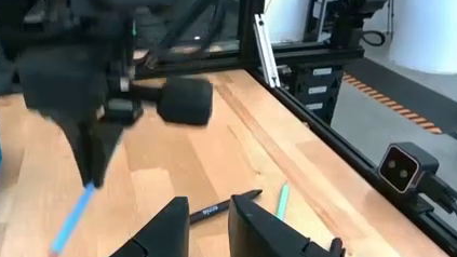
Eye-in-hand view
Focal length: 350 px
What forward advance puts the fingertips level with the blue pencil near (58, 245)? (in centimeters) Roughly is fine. 20cm
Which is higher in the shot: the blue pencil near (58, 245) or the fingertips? the fingertips
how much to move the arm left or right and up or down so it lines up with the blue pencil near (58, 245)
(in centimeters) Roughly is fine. left by 13cm, down by 15cm
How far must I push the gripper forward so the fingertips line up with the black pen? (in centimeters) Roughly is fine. 24cm
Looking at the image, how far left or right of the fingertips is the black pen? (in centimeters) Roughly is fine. right by 3cm
